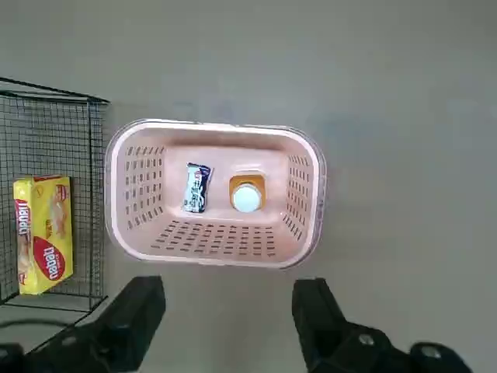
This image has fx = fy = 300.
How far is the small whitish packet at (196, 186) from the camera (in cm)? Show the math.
Real size ~ 8.7 cm
Edges: (194, 211), (199, 165)
Size in the image = sqrt((199 - 194)**2 + (211 - 165)**2) = 46 px
Depth = focal length * real size / size in the image = 300 * 8.7 / 46 = 56.7 cm
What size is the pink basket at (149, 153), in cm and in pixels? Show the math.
Real size ~ 30.0 cm
Edges: (105, 187), (324, 200)
Size in the image = sqrt((324 - 105)**2 + (200 - 187)**2) = 219 px
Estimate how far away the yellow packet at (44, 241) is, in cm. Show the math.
Real size ~ 20.1 cm
Edges: (41, 177), (47, 289)
Size in the image = sqrt((47 - 41)**2 + (289 - 177)**2) = 112 px
Depth = focal length * real size / size in the image = 300 * 20.1 / 112 = 53.8 cm
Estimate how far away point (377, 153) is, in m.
0.57
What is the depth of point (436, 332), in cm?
61.4
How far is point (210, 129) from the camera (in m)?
0.40
